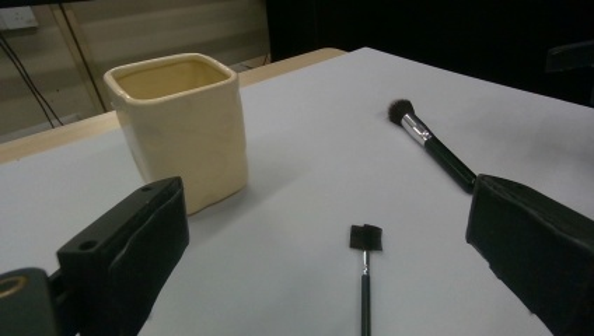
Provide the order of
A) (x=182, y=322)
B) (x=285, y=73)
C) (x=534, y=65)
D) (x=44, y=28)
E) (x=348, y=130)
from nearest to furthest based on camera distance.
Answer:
1. (x=182, y=322)
2. (x=348, y=130)
3. (x=285, y=73)
4. (x=534, y=65)
5. (x=44, y=28)

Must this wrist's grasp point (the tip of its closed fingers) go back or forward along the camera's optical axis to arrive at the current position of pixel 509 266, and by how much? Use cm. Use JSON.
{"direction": "back", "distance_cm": 3.7}

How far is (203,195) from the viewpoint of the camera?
0.25 m

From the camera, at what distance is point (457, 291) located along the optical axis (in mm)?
209

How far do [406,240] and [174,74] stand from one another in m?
0.24

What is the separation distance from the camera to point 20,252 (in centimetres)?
22.8

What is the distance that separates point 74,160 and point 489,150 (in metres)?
0.46

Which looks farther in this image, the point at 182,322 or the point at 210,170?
the point at 210,170

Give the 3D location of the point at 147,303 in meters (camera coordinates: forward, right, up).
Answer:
(0.071, -0.035, -0.032)

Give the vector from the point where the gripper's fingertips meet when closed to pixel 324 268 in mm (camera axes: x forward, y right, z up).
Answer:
(108, 10, -65)

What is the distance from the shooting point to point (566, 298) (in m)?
0.06

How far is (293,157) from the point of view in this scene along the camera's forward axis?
330mm

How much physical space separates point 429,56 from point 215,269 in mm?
1068

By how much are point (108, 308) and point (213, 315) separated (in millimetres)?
150

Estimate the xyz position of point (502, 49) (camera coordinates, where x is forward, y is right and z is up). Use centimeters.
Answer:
(84.4, 57.3, 33.3)

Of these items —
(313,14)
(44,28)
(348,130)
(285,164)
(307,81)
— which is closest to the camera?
(285,164)

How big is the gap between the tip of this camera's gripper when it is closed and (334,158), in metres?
0.22

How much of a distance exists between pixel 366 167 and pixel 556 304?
0.26 metres

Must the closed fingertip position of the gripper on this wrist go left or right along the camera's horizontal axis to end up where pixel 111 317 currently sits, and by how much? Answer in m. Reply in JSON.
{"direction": "left", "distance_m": 0.047}

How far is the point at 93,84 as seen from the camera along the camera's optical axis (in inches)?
50.24

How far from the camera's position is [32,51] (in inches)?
42.52

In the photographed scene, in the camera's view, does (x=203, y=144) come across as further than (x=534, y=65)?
No

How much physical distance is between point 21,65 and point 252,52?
3.627 ft

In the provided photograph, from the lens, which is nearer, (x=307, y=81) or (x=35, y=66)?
(x=307, y=81)

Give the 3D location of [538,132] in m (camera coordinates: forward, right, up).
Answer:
(0.379, 0.303, 0.045)

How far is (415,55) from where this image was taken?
1081mm

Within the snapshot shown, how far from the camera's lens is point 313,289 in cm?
20.9
